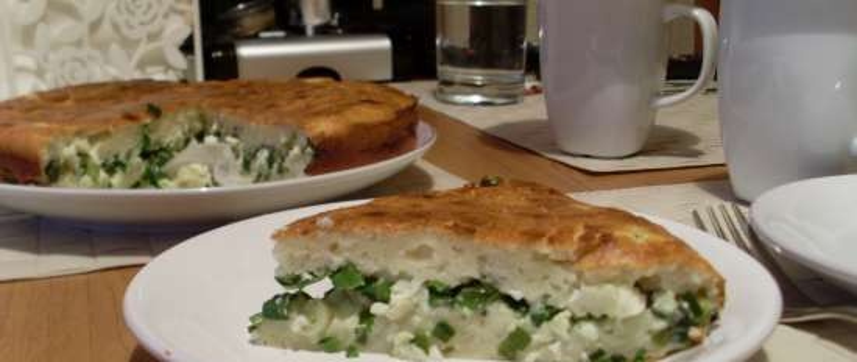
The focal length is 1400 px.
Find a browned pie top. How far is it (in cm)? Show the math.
Location: (518, 227)
Endpoints: (281, 230), (717, 273)
Size in pixels = √((717 - 281)² + (273 - 230)²) = 438 px
Actual size ≈ 13.0 cm
Depth = focal length × actual size / size in pixels = 1400 × 13.0 / 438 = 41.6 cm
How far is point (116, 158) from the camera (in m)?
0.548
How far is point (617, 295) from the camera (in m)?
0.400
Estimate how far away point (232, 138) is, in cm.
56.4
